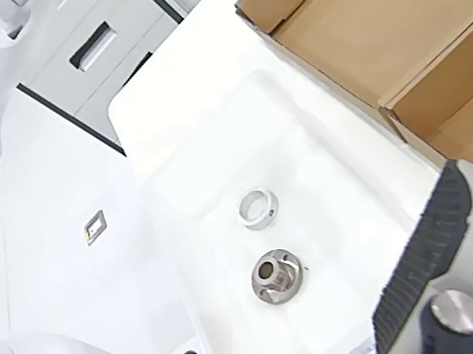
1. Planning a pinch grasp on the metal flanged nut at x=278, y=271: how wide is it?
Roughly 4.8 cm.
2. How far away does the metal flanged nut at x=278, y=271 sit from the point where this was shot?
Roughly 46.4 cm.
